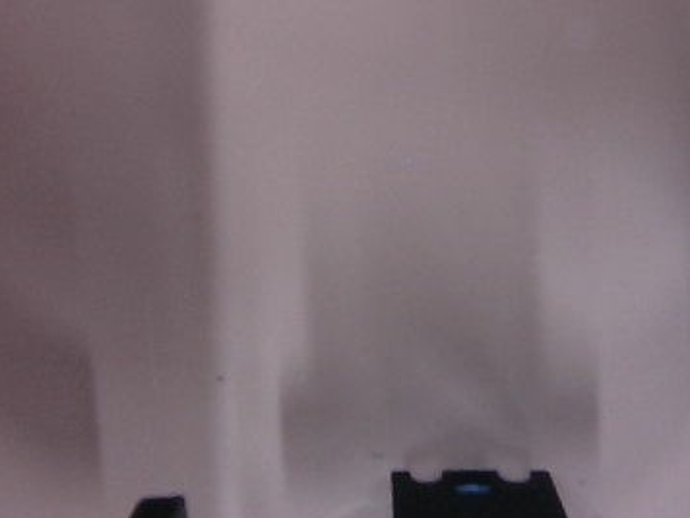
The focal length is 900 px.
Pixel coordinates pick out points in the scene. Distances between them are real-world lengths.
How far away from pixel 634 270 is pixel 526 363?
26 millimetres

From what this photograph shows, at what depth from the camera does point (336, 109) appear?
15.8 centimetres

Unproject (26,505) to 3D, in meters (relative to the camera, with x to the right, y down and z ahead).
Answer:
(-0.059, 0.046, 0.175)

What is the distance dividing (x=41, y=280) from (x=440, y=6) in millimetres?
86

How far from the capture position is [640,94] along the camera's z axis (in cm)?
15.6

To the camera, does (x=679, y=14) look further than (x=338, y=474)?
No

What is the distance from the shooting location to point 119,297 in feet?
0.544

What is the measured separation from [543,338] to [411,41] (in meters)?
0.060

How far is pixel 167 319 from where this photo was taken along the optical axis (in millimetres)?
167

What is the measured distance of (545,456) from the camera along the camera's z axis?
0.173 meters

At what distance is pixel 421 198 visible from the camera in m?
0.161

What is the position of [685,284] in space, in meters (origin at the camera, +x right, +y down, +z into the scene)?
(0.063, 0.005, 0.164)

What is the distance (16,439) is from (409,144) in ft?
0.298

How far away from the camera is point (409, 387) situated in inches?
6.69

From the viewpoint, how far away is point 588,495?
174 mm

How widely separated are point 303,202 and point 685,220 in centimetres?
7.0

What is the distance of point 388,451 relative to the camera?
0.567 feet

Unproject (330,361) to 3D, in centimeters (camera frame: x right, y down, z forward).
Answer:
(-0.3, 1.9, 16.9)

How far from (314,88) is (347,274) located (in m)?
0.034
